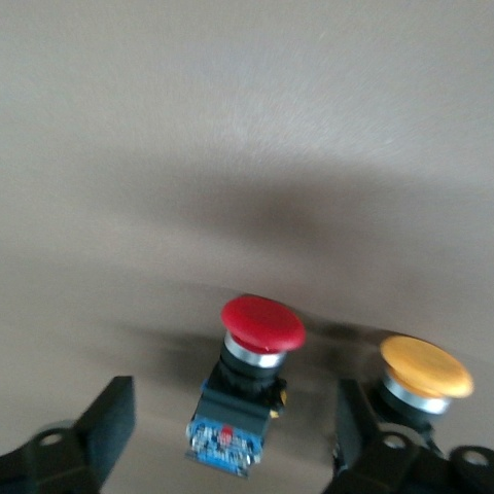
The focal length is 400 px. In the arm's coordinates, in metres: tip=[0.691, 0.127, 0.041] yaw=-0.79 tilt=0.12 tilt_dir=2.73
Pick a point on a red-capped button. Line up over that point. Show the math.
Red-capped button: pixel (245, 396)
Spot straight below the gripper: (242, 381)
Gap right in the picture ≈ 0.001 m
Gap up in the picture ≈ -0.008 m
Picture right, in the arm's axes = (cos(yaw), sin(yaw)) = (cos(-0.79), sin(-0.79)) = (0.704, -0.710)
Picture up, in the arm's axes = (-sin(yaw), cos(yaw)) = (0.710, 0.704)
Move = gap right × picture right + gap up × picture up = 0.001 × (0.704, -0.710) + (-0.008) × (0.710, 0.704) = (-0.005, -0.006) m
Goal = tip + move = (0.691, 0.127) + (-0.005, -0.006) = (0.686, 0.121) m
Length of the move = √((-0.005)² + (-0.006)²) = 0.008 m
Lined up before moving (within 0.02 m)? 0.008 < 0.02, so yes
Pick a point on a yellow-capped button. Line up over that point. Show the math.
Yellow-capped button: pixel (422, 379)
Spot straight below the gripper: (242, 381)
Gap right in the picture ≈ 0.076 m
Gap up in the picture ≈ 0.003 m
Picture right, in the arm's axes = (cos(yaw), sin(yaw)) = (cos(-0.79), sin(-0.79)) = (0.704, -0.710)
Picture up, in the arm's axes = (-sin(yaw), cos(yaw)) = (0.710, 0.704)
Move = gap right × picture right + gap up × picture up = 0.076 × (0.704, -0.710) + 0.003 × (0.710, 0.704) = (0.056, -0.052) m
Goal = tip + move = (0.691, 0.127) + (0.056, -0.052) = (0.747, 0.075) m
Length of the move = √(0.056² + (-0.052)²) = 0.076 m
Lined up before moving (within 0.02 m)? 0.076 ≥ 0.02, so no
